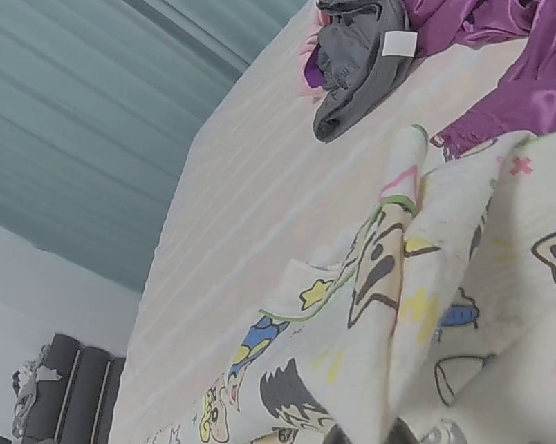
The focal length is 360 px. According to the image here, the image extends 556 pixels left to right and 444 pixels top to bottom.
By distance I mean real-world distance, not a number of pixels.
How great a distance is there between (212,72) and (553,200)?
1649mm

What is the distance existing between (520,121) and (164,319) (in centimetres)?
50.4

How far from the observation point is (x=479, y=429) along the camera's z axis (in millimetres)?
105

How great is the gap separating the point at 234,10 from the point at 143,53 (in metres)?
0.448

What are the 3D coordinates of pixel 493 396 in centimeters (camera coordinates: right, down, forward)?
(7.7, 6.6, 10.7)

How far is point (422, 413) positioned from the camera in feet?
0.420

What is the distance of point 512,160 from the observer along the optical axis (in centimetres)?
11.2

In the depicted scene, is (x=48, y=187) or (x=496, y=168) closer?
(x=496, y=168)

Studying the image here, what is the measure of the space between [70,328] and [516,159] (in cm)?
232.1

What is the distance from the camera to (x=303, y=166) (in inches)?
14.18

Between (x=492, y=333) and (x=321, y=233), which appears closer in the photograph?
(x=492, y=333)

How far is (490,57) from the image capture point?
204 mm

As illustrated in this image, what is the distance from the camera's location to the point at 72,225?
6.674 ft

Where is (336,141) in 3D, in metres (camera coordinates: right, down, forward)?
(0.053, -0.076, 0.327)

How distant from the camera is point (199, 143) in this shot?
1.172m

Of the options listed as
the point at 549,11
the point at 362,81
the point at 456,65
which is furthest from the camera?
the point at 362,81

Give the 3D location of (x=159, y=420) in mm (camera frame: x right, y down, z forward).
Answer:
(-139, 215, 365)

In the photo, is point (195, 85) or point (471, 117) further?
point (195, 85)

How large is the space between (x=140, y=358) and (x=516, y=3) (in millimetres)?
633

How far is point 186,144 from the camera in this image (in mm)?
1786

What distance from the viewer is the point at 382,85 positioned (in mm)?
282

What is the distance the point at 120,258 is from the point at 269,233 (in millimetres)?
2117

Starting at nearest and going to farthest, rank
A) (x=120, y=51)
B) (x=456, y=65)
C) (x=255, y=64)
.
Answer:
(x=456, y=65) < (x=255, y=64) < (x=120, y=51)
